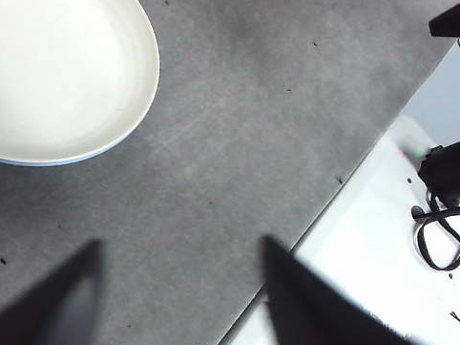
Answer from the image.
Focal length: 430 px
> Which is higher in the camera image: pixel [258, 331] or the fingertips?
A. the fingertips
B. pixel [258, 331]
A.
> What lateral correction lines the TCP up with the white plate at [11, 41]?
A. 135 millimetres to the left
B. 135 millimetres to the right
A.
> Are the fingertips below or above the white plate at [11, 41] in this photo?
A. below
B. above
A.
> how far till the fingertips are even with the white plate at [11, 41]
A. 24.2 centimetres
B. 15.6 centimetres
A.
